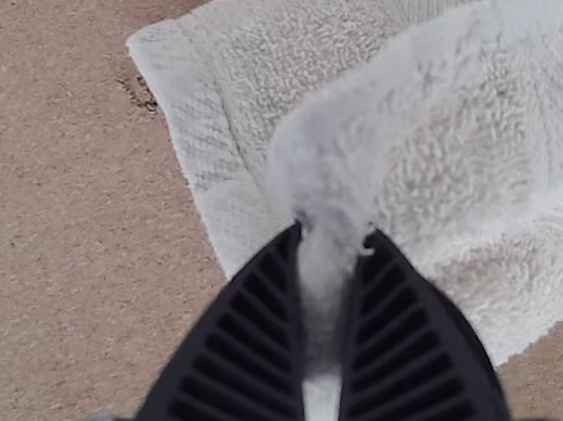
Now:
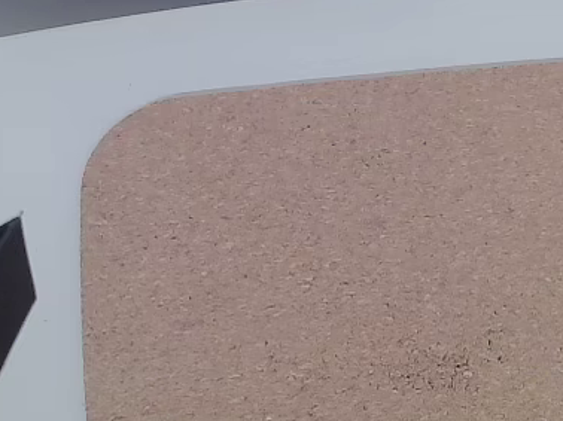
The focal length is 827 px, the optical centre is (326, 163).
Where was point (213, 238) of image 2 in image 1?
out of view
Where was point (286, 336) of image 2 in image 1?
out of view
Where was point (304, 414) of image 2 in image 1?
out of view
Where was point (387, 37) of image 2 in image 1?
out of view
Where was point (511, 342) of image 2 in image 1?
out of view
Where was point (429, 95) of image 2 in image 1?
out of view
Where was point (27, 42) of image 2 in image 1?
out of view
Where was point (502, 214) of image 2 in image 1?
out of view
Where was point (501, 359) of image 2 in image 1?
out of view
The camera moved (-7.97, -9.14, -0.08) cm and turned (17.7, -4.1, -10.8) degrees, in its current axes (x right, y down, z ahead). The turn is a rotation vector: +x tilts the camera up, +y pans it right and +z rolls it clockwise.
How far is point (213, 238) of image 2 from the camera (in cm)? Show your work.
Same point in image 1: out of view, so can't triangulate
Estimated depth ≈ 30.0 cm
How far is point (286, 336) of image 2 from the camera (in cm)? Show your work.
Same point in image 1: out of view, so can't triangulate
Estimated depth ≈ 28.4 cm
